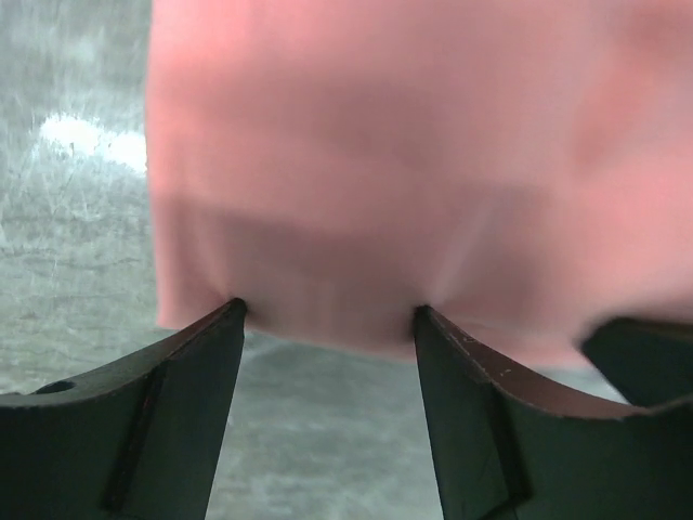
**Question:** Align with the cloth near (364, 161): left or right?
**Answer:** I'm going with right.

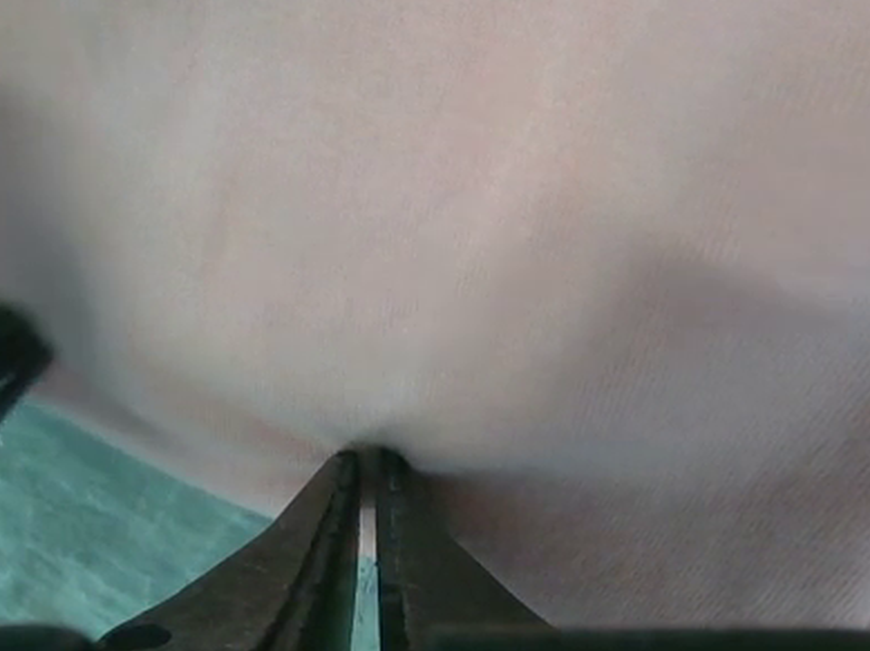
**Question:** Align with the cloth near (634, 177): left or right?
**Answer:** I'm going with right.

